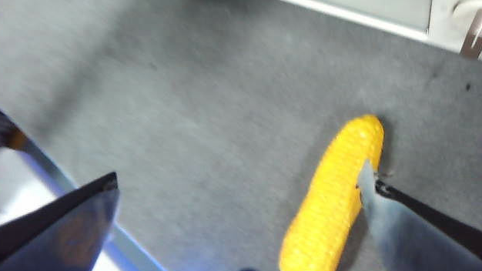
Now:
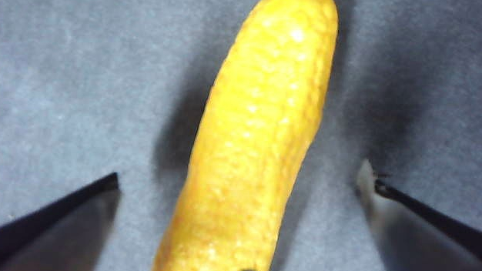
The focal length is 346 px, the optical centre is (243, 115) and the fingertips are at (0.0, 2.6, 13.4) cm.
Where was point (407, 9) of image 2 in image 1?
[421, 133]
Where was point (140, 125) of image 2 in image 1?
[283, 177]
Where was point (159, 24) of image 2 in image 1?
[298, 130]
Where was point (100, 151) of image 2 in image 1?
[261, 188]
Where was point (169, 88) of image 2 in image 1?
[299, 159]
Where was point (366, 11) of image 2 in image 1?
[401, 132]
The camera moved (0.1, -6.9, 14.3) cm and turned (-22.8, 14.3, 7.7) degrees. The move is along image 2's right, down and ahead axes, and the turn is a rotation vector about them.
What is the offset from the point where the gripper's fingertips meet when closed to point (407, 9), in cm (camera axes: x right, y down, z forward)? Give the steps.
Same point in image 1: (421, 133)
Lens distortion: small
Without the rotation = (421, 133) rotated by (22.8, -14.3, -7.7) degrees = (322, -24)
Shift in x = 322 − 407 = -85 px
Pixels from centre = 322 − 243 = 79 px
Depth = (focal length × move right − pixels from centre × move ahead) / shift = (346 × 0.1 − 79 × 14.3) / (-85) = (34.6 − 1129.7) / (-85) = -1095.1 / (-85) = 12.9 cm
Right of the camera = (x − centre x) × depth / focal length = (407 − 243) × 12.9 / 346 = 6.1 cm
Down from the camera = (y − centre y) × depth / focal length = (9 − 115) × 12.9 / 346 = -4.0 cm
Offset = (right, down, depth) − fingertips = (6.1, -4.0, 12.9) − (0.0, 2.6, 13.4) = (6.1, -6.6, -0.5) cm
Would the fingertips close on that exact spot? no
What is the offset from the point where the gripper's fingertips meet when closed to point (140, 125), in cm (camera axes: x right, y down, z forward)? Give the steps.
Same point in image 1: (283, 177)
Lens distortion: small
Without the rotation = (283, 177) rotated by (22.8, -14.3, -7.7) degrees = (194, 37)
Shift in y = 37 − 125 = -88 px
Pixels from centre = 37 − 115 = -78 px
Depth = (focal length × move down − pixels from centre × move ahead) / shift = (346 × (-6.9) − (-78) × 14.3) / (-88) = (-2387.4 − (-1115.4)) / (-88) = -1272 / (-88) = 14.5 cm
Right of the camera = (x − centre x) × depth / focal length = (140 − 243) × 14.5 / 346 = -4.3 cm
Down from the camera = (y − centre y) × depth / focal length = (125 − 115) × 14.5 / 346 = 0.4 cm
Offset = (right, down, depth) − fingertips = (-4.3, 0.4, 14.5) − (0.0, 2.6, 13.4) = (-4.3, -2.2, 1.1) cm
Would the fingertips close on that exact spot? no
